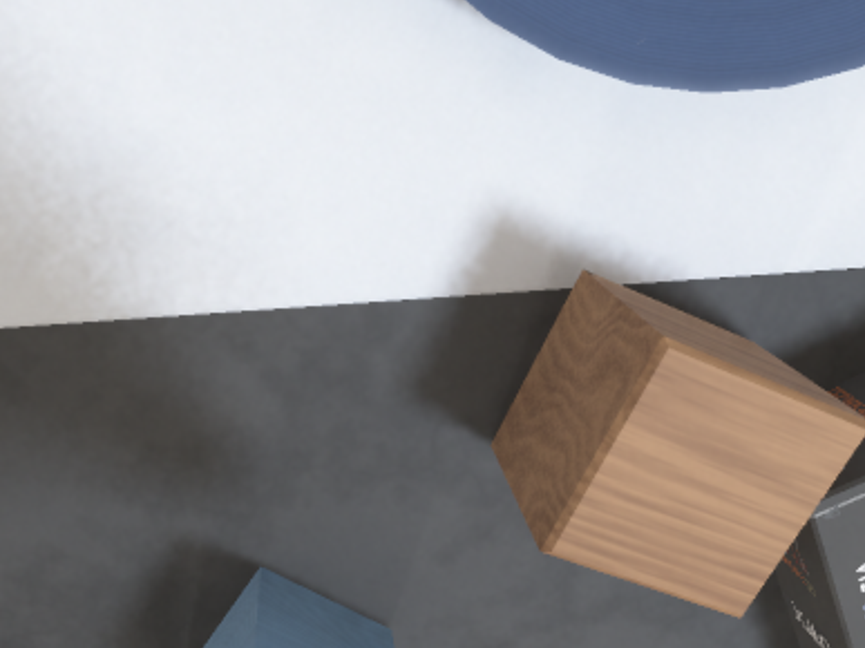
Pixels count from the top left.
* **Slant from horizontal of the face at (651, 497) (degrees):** 0
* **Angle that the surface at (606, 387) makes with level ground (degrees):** 90
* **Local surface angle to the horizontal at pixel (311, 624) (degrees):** 90
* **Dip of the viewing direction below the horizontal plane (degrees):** 69
